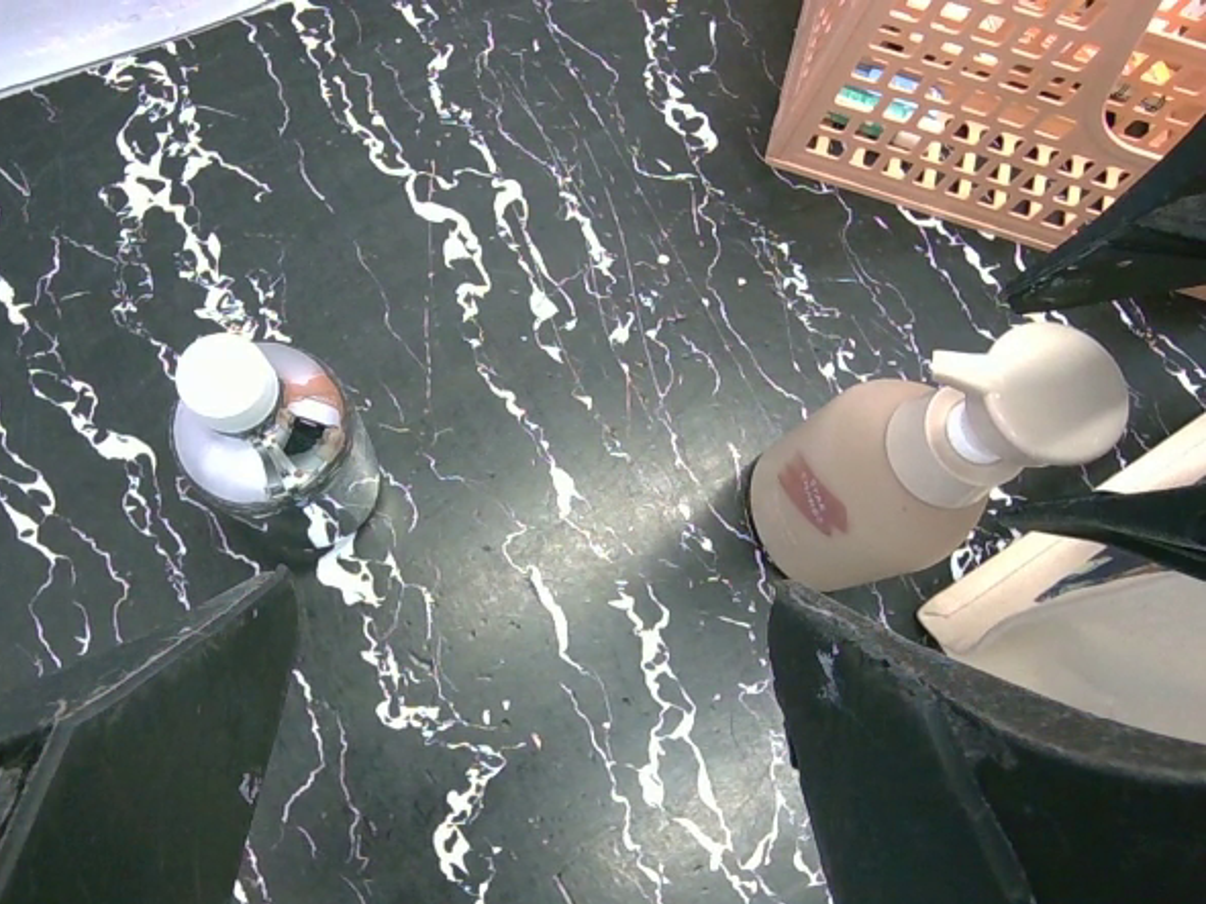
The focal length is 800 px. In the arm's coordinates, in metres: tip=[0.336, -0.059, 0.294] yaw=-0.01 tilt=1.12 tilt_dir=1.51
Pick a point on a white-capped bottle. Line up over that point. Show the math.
White-capped bottle: at (270, 437)
Going straight down, the gripper lands at: (479, 661)
Offset right in the image: about -0.084 m
Offset up in the image: about 0.077 m
Image right, in the arm's axes = (cos(yaw), sin(yaw)) = (cos(-0.01), sin(-0.01)) = (1.000, -0.010)
Image up, in the arm's axes = (-sin(yaw), cos(yaw)) = (0.010, 1.000)
Move = offset right * image right + offset up * image up = -0.084 * (1.000, -0.010) + 0.077 * (0.010, 1.000) = (-0.083, 0.078) m
Goal = tip + move = (0.336, -0.059) + (-0.083, 0.078) = (0.253, 0.019) m
Length of the move = sqrt((-0.083)^2 + 0.078^2) = 0.114 m
Already lined up (within 0.02 m)? 0.114 >= 0.02, so no
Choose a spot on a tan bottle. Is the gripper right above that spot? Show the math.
Tan bottle: at (872, 490)
Going straight down, the gripper lands at: (479, 661)
Offset right in the image: about 0.150 m
Offset up in the image: about 0.062 m
Image right, in the arm's axes = (cos(yaw), sin(yaw)) = (cos(-0.01), sin(-0.01)) = (1.000, -0.010)
Image up, in the arm's axes = (-sin(yaw), cos(yaw)) = (0.010, 1.000)
Move = offset right * image right + offset up * image up = 0.150 * (1.000, -0.010) + 0.062 * (0.010, 1.000) = (0.151, 0.060) m
Goal = tip + move = (0.336, -0.059) + (0.151, 0.060) = (0.487, 0.001) m
Length of the move = sqrt(0.151^2 + 0.060^2) = 0.162 m
Lined up (within 0.02 m)? 0.162 >= 0.02, so no
